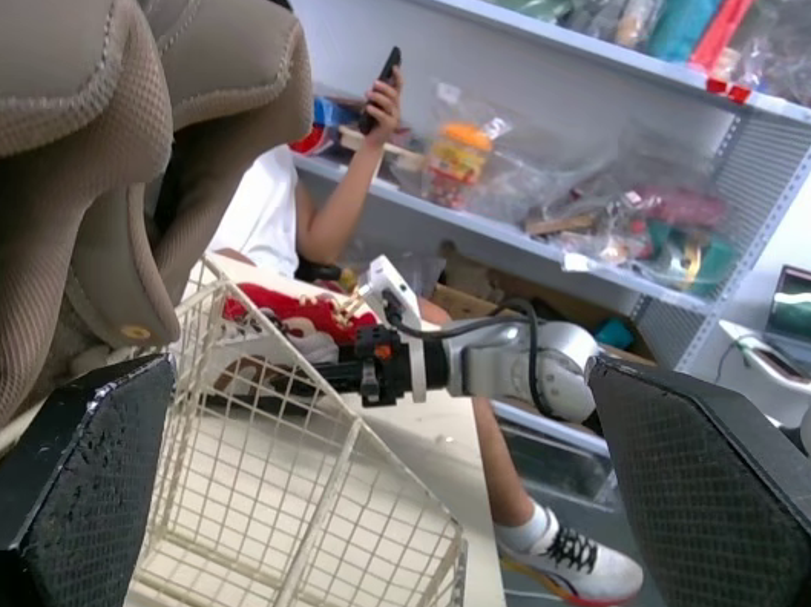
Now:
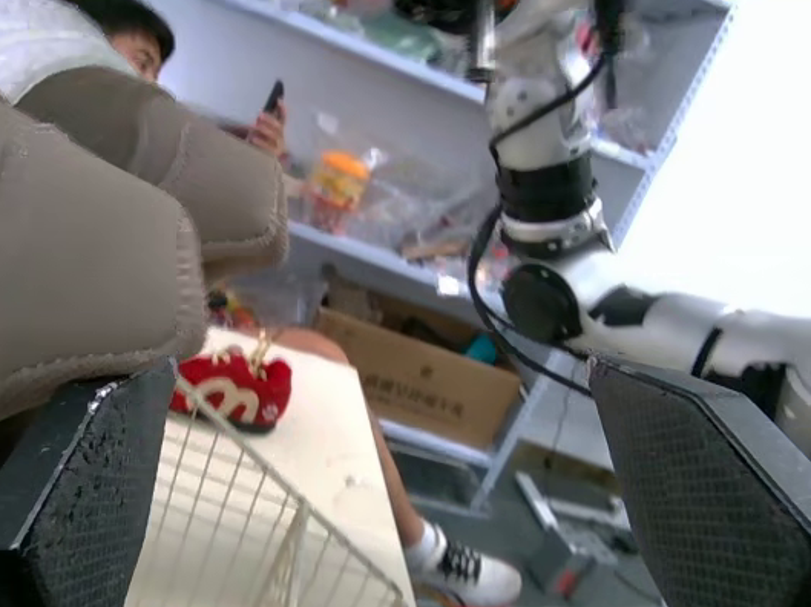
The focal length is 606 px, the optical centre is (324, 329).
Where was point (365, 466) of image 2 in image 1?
[459, 428]
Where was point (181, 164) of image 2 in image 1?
[187, 14]
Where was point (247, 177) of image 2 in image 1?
[255, 28]
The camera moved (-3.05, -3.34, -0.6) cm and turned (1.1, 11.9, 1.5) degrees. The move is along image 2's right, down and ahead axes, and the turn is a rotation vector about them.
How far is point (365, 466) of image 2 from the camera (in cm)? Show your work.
Same point in image 1: (459, 428)
Lens distortion: small
Without the rotation = (459, 428) rotated by (-1.1, -11.9, -1.5) degrees = (334, 436)
Shift in x = 334 − 365 = -31 px
Pixels from centre = 334 − 324 = 10 px
Depth = (focal length × move right − pixels from centre × move ahead) / shift = (606 × (-3.05) − 10 × (-0.6)) / (-31) = (-1848.3 − (-6)) / (-31) = -1842.3 / (-31) = 59.4 cm
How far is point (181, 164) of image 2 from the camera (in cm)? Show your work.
Same point in image 1: (187, 14)
Lens distortion: small
Without the rotation = (187, 14) rotated by (-1.1, -11.9, -1.5) degrees = (39, 12)
Shift in y = 12 − 164 = -152 px
Pixels from centre = 12 − 329 = -317 px
Depth = (focal length × move down − pixels from centre × move ahead) / shift = (606 × (-3.34) − (-317) × (-0.6)) / (-152) = (-2024.04 − 190.2) / (-152) = -2214.24 / (-152) = 14.6 cm
